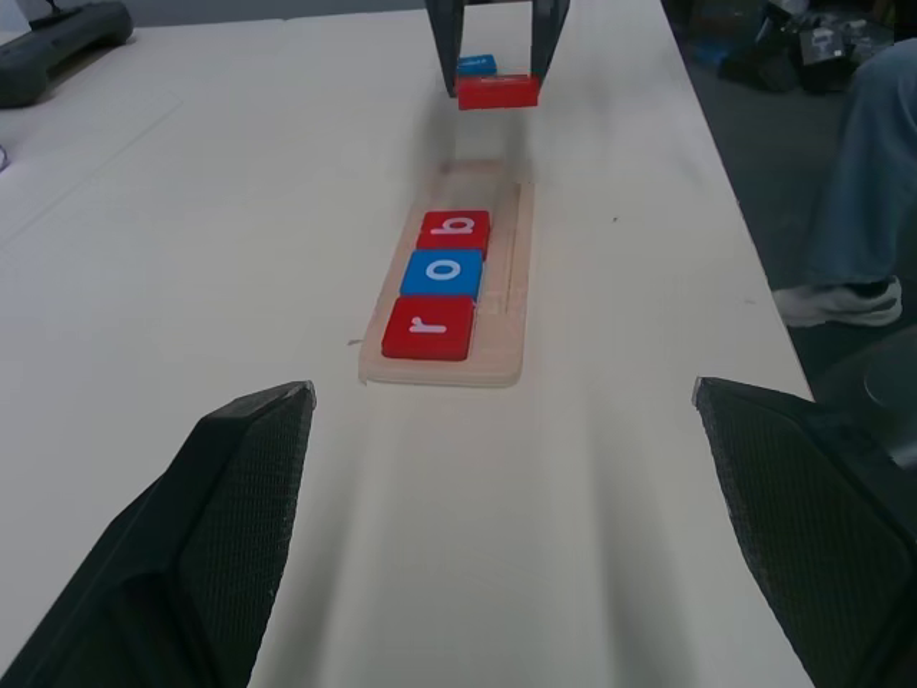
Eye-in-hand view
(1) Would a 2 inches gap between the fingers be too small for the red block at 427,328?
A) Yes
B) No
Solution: B
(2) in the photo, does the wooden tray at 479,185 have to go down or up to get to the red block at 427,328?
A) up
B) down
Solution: B
